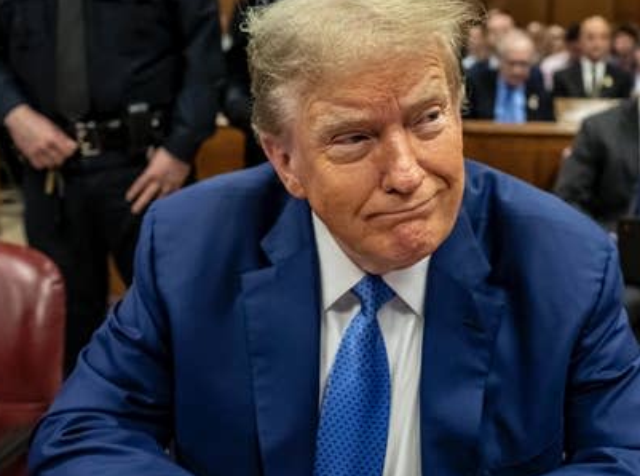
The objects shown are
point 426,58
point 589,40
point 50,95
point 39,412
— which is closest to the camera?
point 426,58

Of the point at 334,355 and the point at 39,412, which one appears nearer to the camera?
the point at 334,355

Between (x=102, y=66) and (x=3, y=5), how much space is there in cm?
36

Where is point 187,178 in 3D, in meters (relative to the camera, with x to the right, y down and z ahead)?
(-0.43, -0.19, 3.10)

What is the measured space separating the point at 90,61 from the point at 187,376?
1803mm

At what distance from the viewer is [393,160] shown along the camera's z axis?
3.63 ft

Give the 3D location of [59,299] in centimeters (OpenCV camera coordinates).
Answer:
(-47, 11, 173)

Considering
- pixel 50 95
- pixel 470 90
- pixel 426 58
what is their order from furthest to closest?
pixel 50 95 → pixel 470 90 → pixel 426 58

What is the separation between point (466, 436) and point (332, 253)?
0.96ft

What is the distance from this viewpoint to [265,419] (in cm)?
121

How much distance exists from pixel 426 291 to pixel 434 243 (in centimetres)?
10

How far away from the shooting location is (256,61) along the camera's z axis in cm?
117

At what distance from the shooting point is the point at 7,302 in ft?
5.57

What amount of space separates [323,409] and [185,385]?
0.19m

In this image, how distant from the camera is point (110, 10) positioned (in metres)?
2.83

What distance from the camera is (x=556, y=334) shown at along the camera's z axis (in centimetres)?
118

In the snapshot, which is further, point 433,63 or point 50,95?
point 50,95

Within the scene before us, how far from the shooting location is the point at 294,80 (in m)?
1.12

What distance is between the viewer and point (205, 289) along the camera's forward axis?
1254 millimetres

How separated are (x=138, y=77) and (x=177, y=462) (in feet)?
5.81

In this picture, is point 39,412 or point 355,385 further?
point 39,412

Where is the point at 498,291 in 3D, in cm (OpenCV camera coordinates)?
(23, 7, 122)

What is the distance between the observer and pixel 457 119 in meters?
1.17
